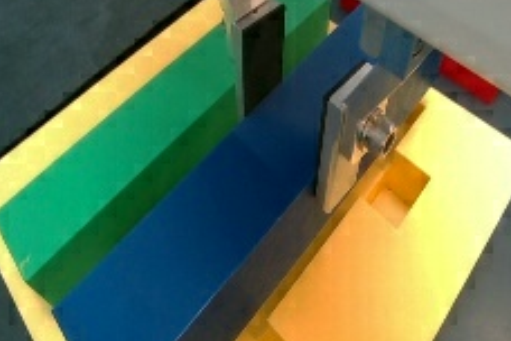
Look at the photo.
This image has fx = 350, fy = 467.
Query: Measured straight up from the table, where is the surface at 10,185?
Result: 51 mm.
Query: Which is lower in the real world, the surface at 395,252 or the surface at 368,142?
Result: The surface at 395,252.
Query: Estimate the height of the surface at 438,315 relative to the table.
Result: 53 mm.
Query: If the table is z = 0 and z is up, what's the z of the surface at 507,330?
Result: 0 mm.
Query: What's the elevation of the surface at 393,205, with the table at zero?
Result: 28 mm.
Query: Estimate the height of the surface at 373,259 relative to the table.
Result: 53 mm.
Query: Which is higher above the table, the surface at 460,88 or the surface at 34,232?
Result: The surface at 34,232.
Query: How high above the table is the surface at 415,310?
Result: 53 mm.
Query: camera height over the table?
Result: 203 mm.
